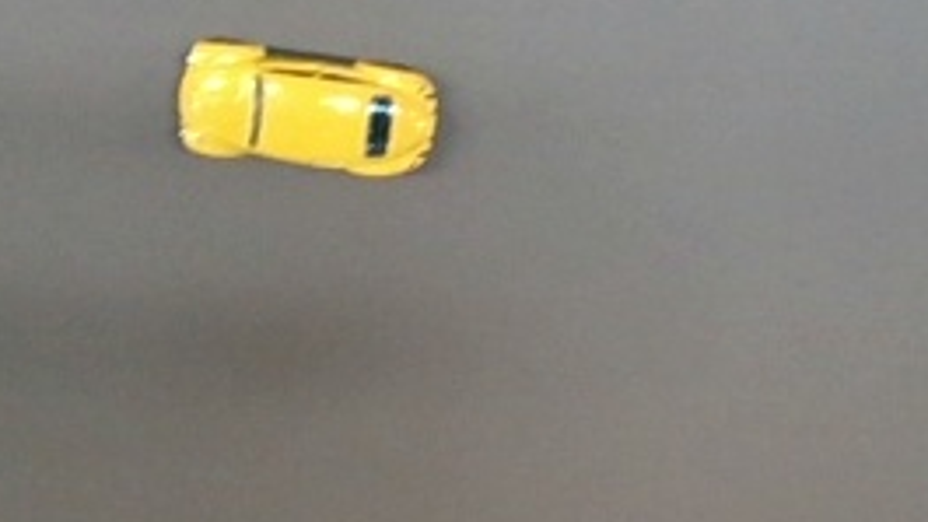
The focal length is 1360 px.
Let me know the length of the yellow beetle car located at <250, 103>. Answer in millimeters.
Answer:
105 millimeters
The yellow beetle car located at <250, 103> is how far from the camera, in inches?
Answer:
21.3 inches
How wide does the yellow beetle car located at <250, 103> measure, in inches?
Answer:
1.8 inches
